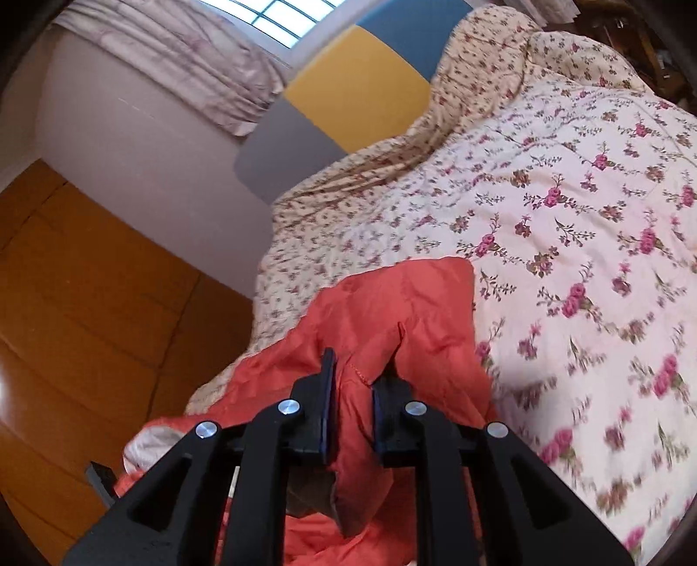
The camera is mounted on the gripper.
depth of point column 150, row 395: 1.052 m
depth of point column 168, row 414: 1.076 m
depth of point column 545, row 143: 0.247 m
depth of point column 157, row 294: 1.378 m
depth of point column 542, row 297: 0.195 m
